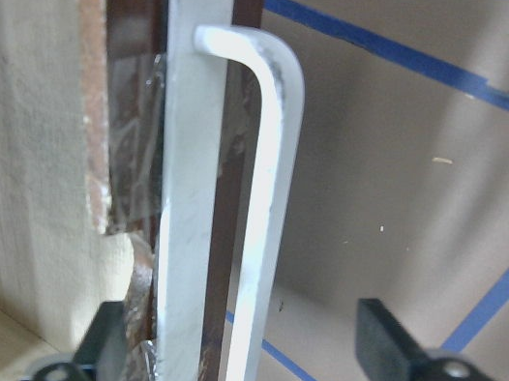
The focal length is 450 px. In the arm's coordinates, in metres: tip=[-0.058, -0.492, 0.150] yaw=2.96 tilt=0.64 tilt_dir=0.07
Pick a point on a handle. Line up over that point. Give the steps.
Handle: at (273, 63)
Going straight down, the gripper lands at: (375, 197)
Error right in the image ≈ 0.016 m, ignoring height (the point only appears left of the landing spot because of the viewpoint)
Error up in the image ≈ 0.085 m
Image right, in the arm's axes = (cos(yaw), sin(yaw)) = (cos(2.96), sin(2.96)) = (-0.984, 0.181)
Image up, in the arm's axes = (-sin(yaw), cos(yaw)) = (-0.181, -0.984)
Move = error right * image right + error up * image up = 0.016 * (-0.984, 0.181) + 0.085 * (-0.181, -0.984) = (-0.031, -0.081) m
New position = tip + move = (-0.058, -0.492) + (-0.031, -0.081) = (-0.089, -0.573) m
Distance to move = sqrt((-0.031)^2 + (-0.081)^2) = 0.087 m
Already lined up (within 0.02 m)? 0.087 >= 0.02, so no
